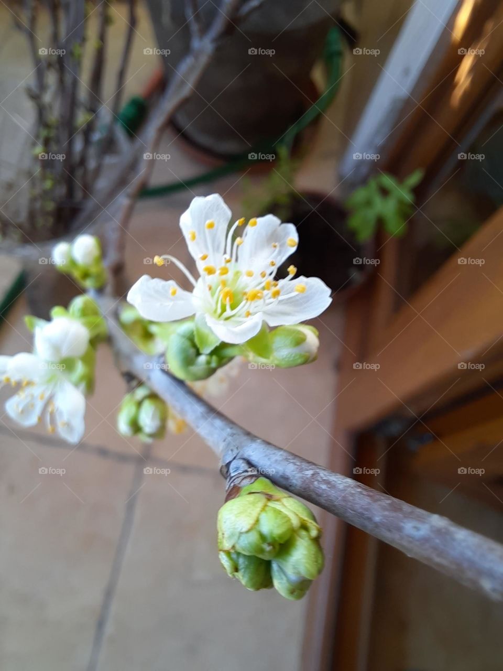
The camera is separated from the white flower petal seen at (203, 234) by 3.3 inches.
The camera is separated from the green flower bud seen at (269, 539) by 2.5 inches.
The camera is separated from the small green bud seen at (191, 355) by 3.3 inches.
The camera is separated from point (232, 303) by 3.5 inches.
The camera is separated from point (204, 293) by 3.4 inches.
